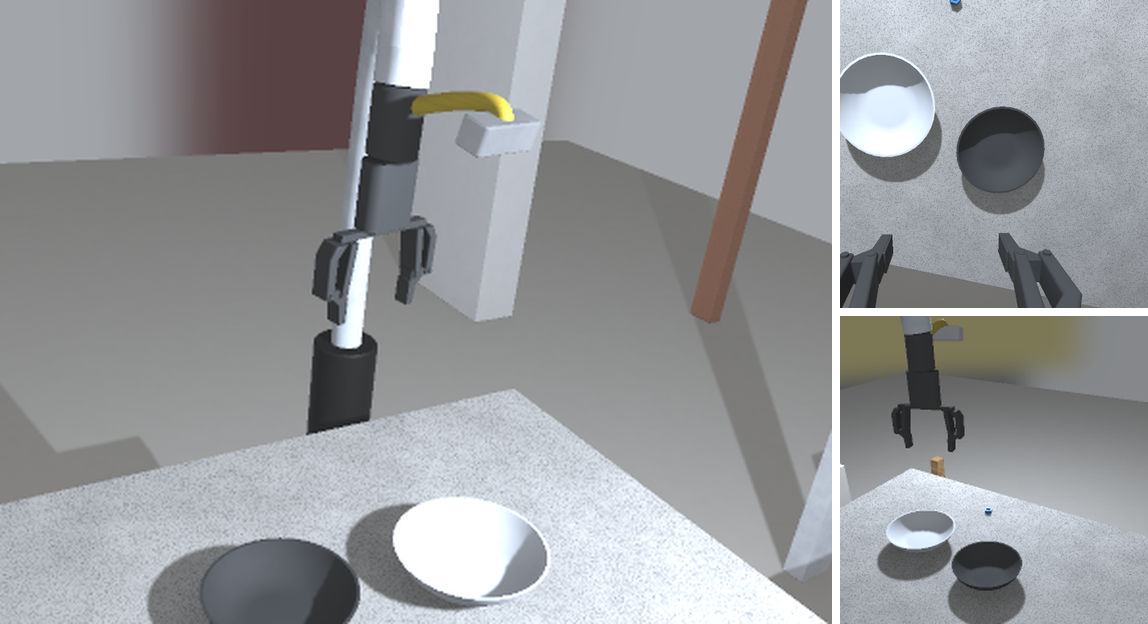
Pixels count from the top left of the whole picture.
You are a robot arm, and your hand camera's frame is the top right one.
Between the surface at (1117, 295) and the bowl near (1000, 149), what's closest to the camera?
bowl near (1000, 149)
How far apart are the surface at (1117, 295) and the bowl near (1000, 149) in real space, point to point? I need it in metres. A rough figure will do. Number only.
0.38
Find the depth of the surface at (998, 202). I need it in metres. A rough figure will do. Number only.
0.47
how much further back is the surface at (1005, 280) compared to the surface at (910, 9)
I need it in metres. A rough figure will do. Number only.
0.13
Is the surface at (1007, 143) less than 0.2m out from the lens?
no
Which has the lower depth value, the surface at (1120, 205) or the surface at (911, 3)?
surface at (911, 3)
